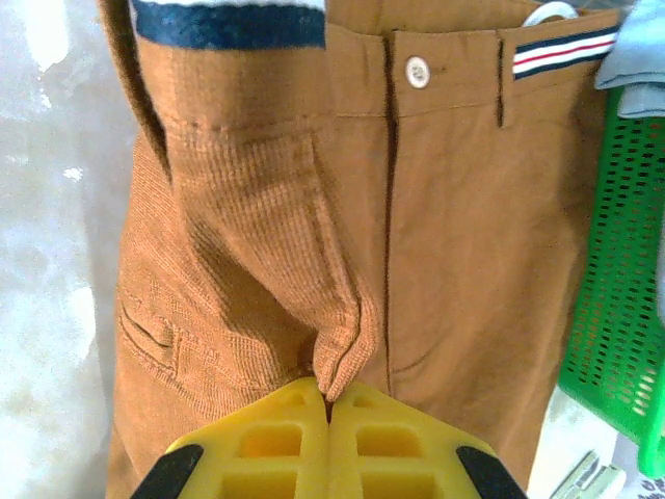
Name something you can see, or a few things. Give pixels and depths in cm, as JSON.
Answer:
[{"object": "white button", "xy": [418, 71], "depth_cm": 20.7}, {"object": "trousers", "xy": [343, 355], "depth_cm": 8.4}]

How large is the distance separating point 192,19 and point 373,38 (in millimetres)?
151

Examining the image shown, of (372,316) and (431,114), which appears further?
(431,114)

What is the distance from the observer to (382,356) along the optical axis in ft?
0.770

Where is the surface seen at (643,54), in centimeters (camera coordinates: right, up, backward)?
(19.6, 12.2, -24.9)

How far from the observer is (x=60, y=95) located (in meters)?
0.138

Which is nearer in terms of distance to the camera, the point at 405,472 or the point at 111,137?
the point at 405,472

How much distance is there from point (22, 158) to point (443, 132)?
192 mm

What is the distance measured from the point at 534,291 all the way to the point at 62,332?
299 mm

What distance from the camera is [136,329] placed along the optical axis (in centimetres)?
13.9

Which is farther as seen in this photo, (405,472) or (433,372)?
(433,372)

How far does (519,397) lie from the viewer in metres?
0.306

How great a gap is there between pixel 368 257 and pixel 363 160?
0.162 ft

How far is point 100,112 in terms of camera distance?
0.477 ft

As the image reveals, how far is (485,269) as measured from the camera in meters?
0.273

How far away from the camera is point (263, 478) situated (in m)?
0.059

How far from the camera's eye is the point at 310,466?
0.058 m

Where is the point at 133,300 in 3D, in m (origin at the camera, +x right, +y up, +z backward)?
(-0.065, -0.016, -0.137)
